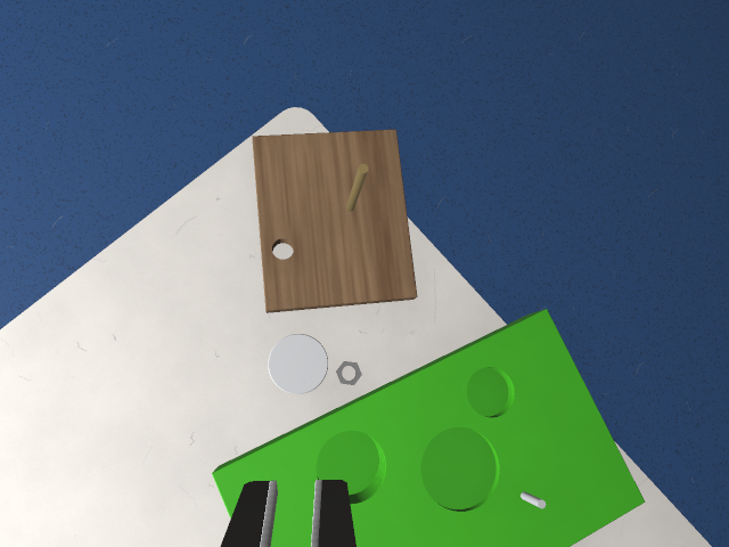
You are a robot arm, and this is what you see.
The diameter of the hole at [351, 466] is 0.037 m.
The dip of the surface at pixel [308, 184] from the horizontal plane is 0°.
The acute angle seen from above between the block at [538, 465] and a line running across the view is 25°.
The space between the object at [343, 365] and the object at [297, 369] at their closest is 0.006 m.
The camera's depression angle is 77°.
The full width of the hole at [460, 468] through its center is 0.043 m.
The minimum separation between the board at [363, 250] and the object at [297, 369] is 0.016 m.
